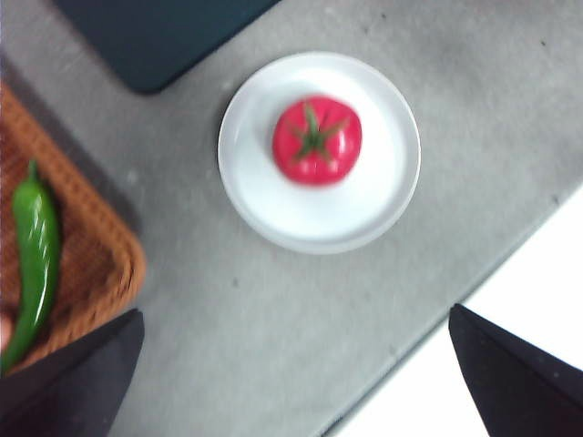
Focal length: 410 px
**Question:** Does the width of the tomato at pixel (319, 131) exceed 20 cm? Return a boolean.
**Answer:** False

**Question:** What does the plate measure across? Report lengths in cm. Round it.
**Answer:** 19 cm.

